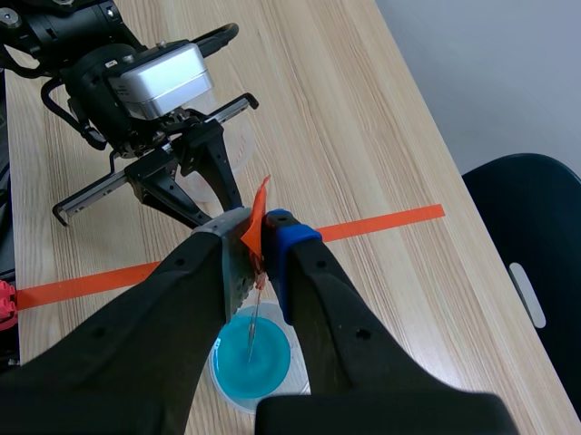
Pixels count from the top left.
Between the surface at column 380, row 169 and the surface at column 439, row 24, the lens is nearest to the surface at column 380, row 169.
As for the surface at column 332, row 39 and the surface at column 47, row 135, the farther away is the surface at column 332, row 39.
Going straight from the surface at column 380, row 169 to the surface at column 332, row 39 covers 25.5 cm.
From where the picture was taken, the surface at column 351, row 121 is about 55.3 cm away.
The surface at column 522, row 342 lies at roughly 49.6 cm from the camera.
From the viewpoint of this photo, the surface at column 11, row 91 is 42.2 cm away.
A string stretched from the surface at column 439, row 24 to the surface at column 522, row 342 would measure 72.3 cm.
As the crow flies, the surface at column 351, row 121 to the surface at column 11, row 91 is 45.0 cm.
